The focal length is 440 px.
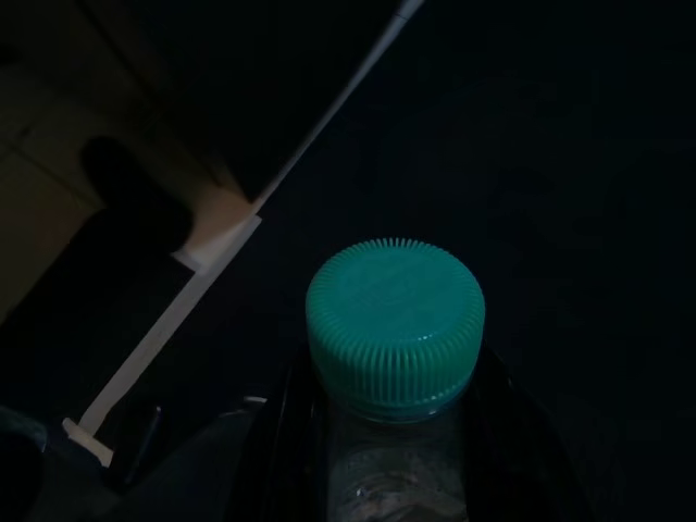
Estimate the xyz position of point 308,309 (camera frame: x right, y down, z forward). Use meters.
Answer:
(-0.007, 0.009, 0.074)

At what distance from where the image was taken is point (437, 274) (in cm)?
7.5

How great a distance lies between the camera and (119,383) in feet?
1.920

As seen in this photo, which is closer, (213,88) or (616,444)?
(213,88)

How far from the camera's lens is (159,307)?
1.980ft

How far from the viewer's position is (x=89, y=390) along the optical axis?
585 mm

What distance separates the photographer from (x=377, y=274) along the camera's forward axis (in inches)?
2.96

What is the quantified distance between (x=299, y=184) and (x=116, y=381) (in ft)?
1.195

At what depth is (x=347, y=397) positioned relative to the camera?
7.1 cm

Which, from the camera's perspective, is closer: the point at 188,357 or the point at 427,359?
the point at 427,359

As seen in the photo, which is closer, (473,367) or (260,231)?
(473,367)

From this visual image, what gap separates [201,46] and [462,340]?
0.373m

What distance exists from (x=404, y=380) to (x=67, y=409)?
66.6 centimetres

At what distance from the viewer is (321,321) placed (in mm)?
70

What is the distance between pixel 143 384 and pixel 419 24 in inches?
26.03

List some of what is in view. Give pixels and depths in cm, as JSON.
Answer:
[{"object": "green ribbed cap", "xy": [394, 321], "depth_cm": 6.8}]

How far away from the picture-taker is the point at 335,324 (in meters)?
0.069

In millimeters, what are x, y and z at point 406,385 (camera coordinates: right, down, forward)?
(9, 19, 66)
